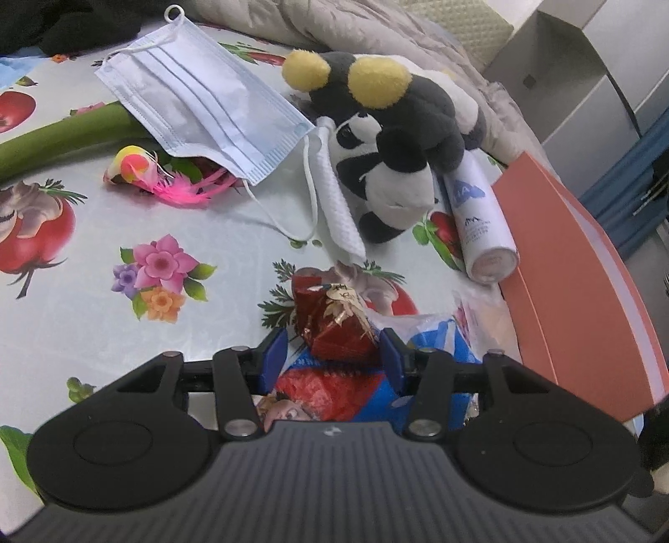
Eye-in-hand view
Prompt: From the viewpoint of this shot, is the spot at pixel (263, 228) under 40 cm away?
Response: yes

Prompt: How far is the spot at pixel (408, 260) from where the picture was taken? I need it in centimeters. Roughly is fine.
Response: 28

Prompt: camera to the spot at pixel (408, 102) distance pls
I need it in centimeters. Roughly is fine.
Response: 25

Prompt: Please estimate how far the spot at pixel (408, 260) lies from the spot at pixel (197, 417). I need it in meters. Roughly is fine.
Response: 0.21

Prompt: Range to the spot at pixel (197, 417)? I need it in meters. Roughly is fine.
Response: 0.12

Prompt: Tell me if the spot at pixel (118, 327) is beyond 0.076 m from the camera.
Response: yes

